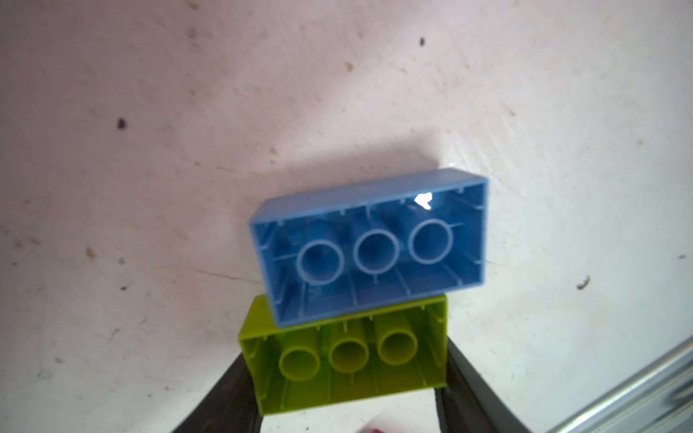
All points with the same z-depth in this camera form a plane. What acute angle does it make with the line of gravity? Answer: roughly 70 deg
